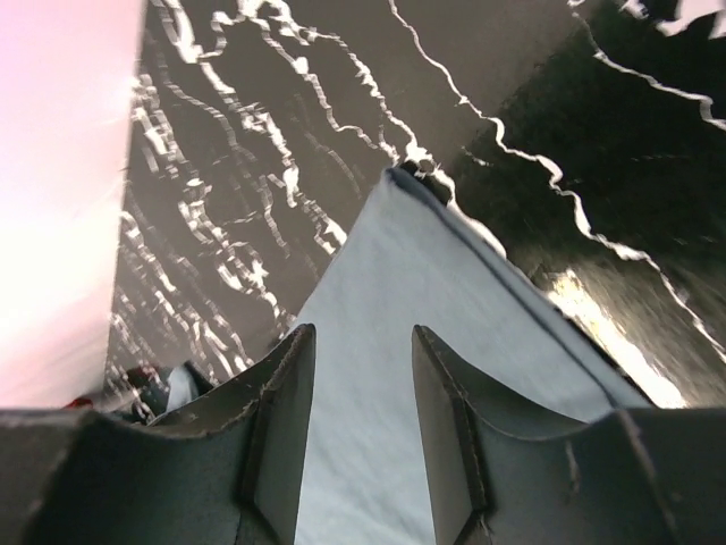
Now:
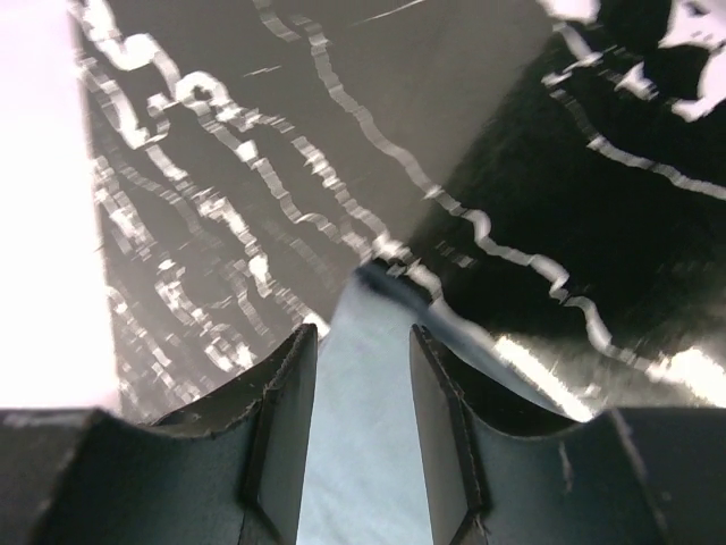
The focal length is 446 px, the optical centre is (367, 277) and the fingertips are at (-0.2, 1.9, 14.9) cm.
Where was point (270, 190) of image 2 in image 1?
[319, 100]
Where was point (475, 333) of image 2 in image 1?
[479, 229]
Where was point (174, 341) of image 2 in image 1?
[185, 263]
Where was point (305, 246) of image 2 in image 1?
[338, 157]
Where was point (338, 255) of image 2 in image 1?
[368, 163]
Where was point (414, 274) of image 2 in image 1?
[434, 178]
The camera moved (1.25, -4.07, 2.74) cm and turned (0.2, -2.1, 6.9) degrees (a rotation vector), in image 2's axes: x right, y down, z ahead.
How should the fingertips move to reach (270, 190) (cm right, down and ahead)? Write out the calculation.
In image 1: (319, 100)
Lens distortion: small
Corrected for the turn = (319, 100) rotated by (-0.2, 2.1, -6.9) degrees = (315, 109)
Parallax in y = 109 - 190 = -81 px
Pixels from centre = 109 - 277 = -168 px
Depth = (focal length · move down - pixels from centre · move ahead) / parallax = (446 · (-4.07) - (-168) · 2.74) / (-81) = (-1815.22 - (-460.32)) / (-81) = -1354.9 / (-81) = 16.7 cm
Right of the camera = (x - centre x) · depth / focal length = (270 - 367) · 16.7 / 446 = -3.6 cm
Down from the camera = (y - centre y) · depth / focal length = (190 - 277) · 16.7 / 446 = -3.3 cm
From the fingertips = (right, down, depth) - fingertips = (-3.6, -3.3, 16.7) - (-0.2, 1.9, 14.9) = (-3.4, -5.2, 1.8) cm
Would the fingertips close on that exact spot? no
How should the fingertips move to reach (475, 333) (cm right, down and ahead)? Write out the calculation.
In image 1: (479, 229)
Lens distortion: small
Corrected for the turn = (479, 229) rotated by (-0.2, 2.1, -6.9) degrees = (490, 216)
Parallax in y = 216 - 333 = -117 px
Pixels from centre = 216 - 277 = -61 px
Depth = (focal length · move down - pixels from centre · move ahead) / parallax = (446 · (-4.07) - (-61) · 2.74) / (-117) = (-1815.22 - (-167.14)) / (-117) = -1648.08 / (-117) = 14.1 cm
Right of the camera = (x - centre x) · depth / focal length = (475 - 367) · 14.1 / 446 = 3.4 cm
Down from the camera = (y - centre y) · depth / focal length = (333 - 277) · 14.1 / 446 = 1.8 cm
From the fingertips = (right, down, depth) - fingertips = (3.4, 1.8, 14.1) - (-0.2, 1.9, 14.9) = (3.6, -0.1, -0.8) cm
Would the fingertips close on that exact spot? maybe
